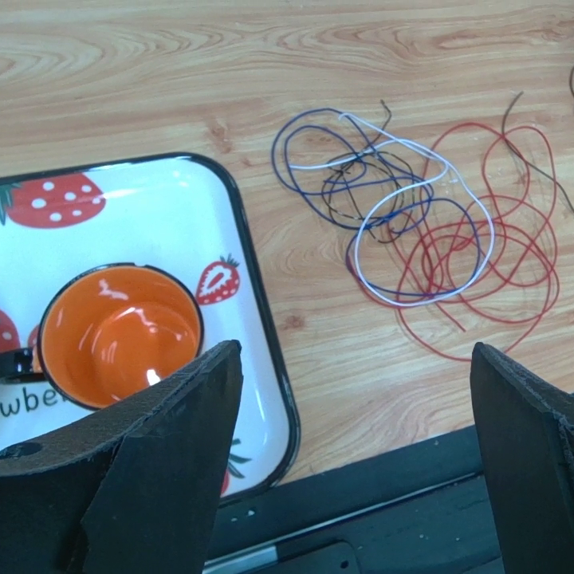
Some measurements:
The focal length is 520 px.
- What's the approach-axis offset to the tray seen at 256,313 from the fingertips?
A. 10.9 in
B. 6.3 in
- B
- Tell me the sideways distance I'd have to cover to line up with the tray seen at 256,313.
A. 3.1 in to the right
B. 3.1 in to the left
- B
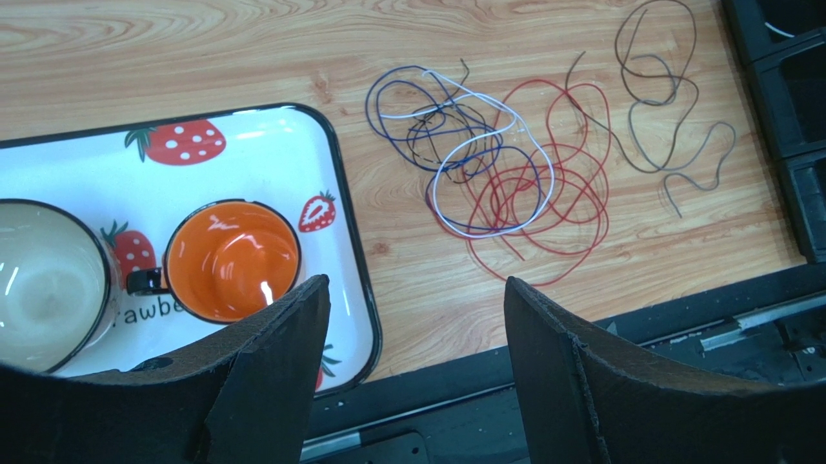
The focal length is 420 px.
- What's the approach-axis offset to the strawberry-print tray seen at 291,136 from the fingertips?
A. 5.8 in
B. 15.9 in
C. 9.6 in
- C
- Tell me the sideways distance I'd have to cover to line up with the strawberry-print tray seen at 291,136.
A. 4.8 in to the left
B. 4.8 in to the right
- A
